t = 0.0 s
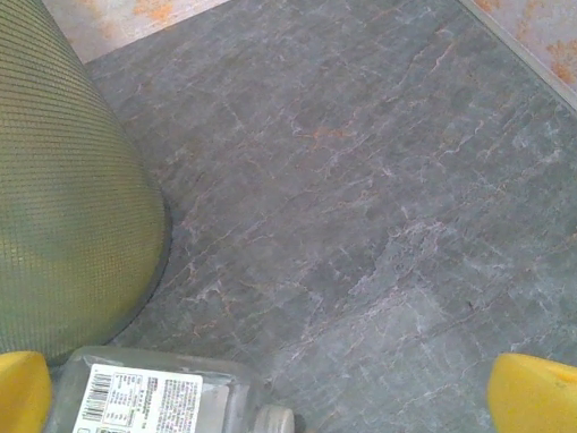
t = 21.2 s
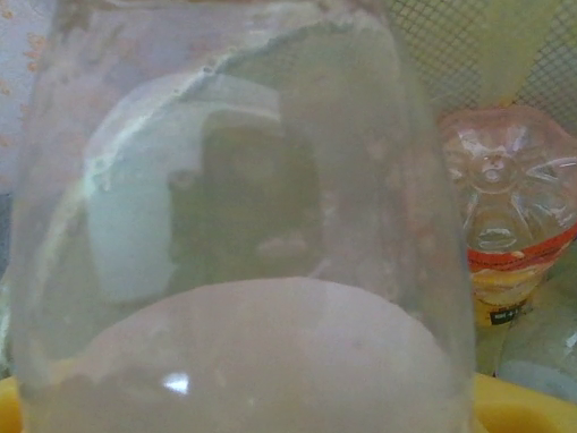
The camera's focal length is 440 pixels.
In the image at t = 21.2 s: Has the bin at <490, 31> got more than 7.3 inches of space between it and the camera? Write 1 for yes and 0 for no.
0

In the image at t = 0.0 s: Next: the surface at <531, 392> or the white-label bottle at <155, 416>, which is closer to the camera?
The surface at <531, 392>.

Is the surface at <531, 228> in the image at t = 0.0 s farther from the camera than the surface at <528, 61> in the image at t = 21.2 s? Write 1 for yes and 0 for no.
1

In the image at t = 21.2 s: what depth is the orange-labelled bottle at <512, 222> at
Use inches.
Around 6.2 inches.

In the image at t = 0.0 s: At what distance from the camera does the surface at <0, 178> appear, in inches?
Around 8.3 inches.

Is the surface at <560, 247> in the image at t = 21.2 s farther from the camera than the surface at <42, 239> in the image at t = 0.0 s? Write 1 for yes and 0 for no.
0

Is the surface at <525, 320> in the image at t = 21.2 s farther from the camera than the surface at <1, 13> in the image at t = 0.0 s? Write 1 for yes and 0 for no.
1

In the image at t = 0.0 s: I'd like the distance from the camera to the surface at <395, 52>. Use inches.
Around 18.5 inches.

